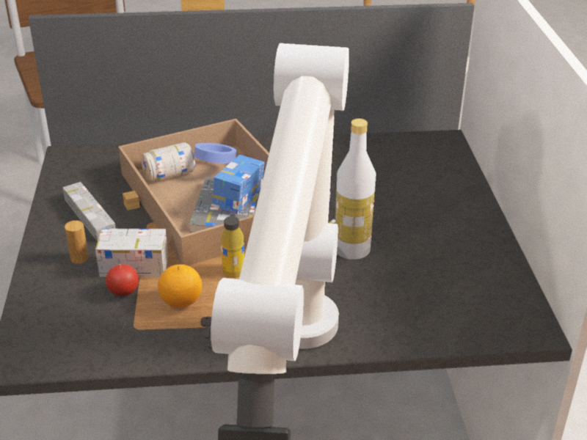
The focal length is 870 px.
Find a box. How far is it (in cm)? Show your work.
Pixel: (133, 251)
Edge pixels: (96, 253), (167, 253)
Apparent size = 167 - 96 = 71 px
Actual size: about 13.9 cm
Depth = focal length * actual size / apparent size = 870 * 13.9 / 71 = 170.3 cm
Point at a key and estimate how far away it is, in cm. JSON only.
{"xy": [206, 324], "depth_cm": 164.2}
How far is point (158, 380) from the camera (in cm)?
154.6
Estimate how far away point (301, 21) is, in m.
2.148
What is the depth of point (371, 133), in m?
2.243
